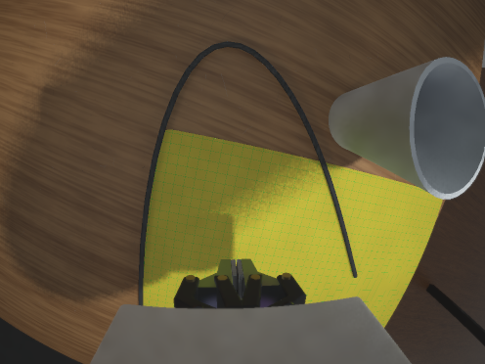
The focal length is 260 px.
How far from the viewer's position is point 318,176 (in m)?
0.220

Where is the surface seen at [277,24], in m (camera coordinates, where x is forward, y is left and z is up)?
(0.188, -0.031, 0.128)

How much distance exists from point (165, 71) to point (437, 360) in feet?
8.670

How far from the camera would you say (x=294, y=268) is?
0.240 m

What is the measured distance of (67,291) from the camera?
8.82 inches

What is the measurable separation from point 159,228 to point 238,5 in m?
0.200

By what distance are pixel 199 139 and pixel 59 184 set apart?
0.138 metres

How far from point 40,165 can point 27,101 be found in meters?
0.064

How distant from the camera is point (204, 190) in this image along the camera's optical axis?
213mm

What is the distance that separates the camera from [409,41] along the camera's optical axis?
201mm

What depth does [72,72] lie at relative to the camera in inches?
6.97

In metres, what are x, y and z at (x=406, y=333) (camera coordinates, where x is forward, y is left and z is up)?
(1.203, -1.017, -0.927)

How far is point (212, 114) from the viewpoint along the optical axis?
0.200 m

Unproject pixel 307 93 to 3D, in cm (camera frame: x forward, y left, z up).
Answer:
(20.4, -5.4, 7.2)

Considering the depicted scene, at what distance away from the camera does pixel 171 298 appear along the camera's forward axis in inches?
9.24

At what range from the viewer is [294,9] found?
0.608ft

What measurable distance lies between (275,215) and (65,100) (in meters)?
0.210
